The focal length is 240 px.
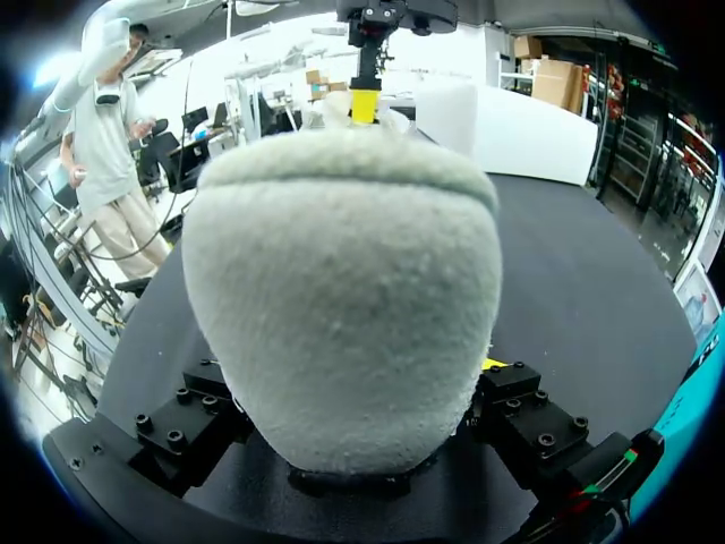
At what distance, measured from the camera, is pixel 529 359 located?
0.114m

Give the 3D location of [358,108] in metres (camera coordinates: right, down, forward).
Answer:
(-0.005, -0.134, 0.170)

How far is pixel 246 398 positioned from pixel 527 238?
254 millimetres

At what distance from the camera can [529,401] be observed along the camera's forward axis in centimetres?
5.7

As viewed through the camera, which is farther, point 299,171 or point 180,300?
point 180,300

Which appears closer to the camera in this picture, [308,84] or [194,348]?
[194,348]

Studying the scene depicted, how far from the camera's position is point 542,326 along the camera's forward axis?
0.421 feet

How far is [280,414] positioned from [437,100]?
1.722ft

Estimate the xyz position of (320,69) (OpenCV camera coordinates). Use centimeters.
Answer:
(-71.4, -318.5, 284.7)

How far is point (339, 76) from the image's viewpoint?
2971 millimetres

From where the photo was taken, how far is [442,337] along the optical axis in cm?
4.5

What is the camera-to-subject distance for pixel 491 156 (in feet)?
1.011

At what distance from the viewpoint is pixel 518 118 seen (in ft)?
0.842

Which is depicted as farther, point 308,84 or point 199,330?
point 308,84

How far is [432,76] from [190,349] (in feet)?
13.731

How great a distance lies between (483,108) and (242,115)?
6.878ft

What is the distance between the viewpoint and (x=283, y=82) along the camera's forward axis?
3.034 metres

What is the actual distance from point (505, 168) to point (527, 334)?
1.013 ft

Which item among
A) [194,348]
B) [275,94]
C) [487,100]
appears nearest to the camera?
[194,348]

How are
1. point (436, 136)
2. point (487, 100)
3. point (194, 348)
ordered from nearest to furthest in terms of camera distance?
point (194, 348)
point (487, 100)
point (436, 136)

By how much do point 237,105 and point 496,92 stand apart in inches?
83.64

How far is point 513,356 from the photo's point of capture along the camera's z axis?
11.8 cm

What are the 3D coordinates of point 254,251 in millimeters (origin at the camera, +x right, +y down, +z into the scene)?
(-19, -3, 38)
